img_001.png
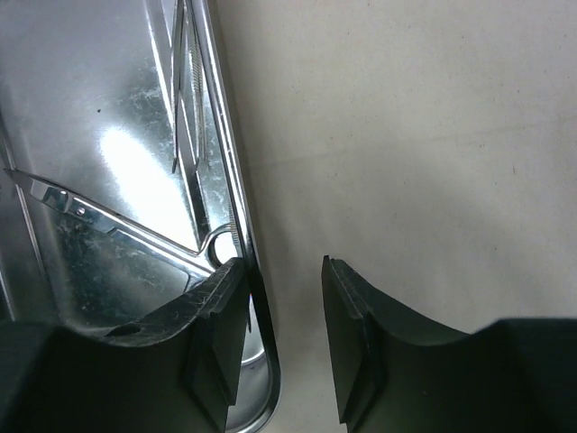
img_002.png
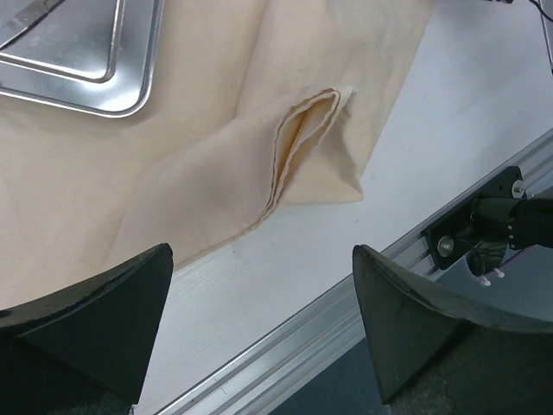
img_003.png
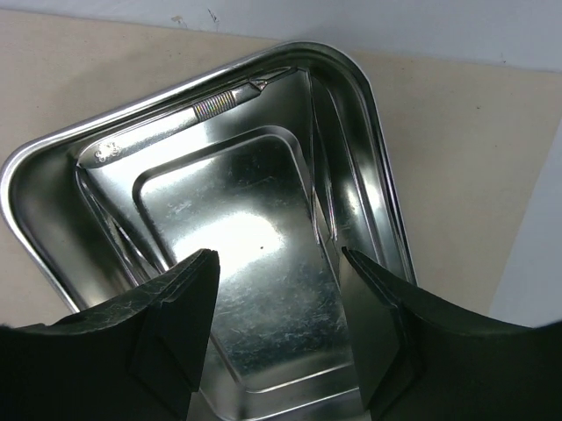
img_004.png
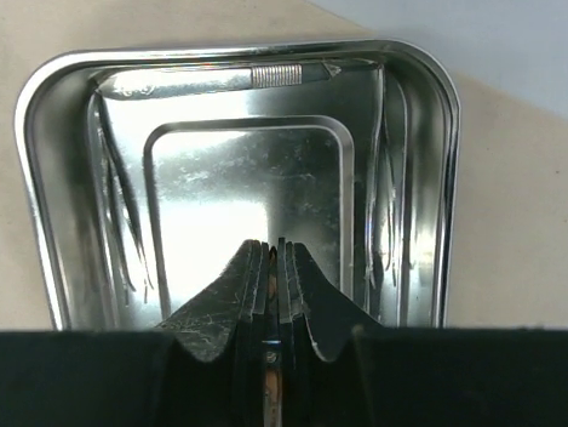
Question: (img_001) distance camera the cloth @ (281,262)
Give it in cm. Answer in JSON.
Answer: {"result_cm": 16.2}

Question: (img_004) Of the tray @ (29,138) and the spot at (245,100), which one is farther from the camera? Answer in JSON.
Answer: {"result": "spot at (245,100)"}

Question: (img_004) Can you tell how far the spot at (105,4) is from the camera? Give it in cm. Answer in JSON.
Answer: {"result_cm": 19.1}

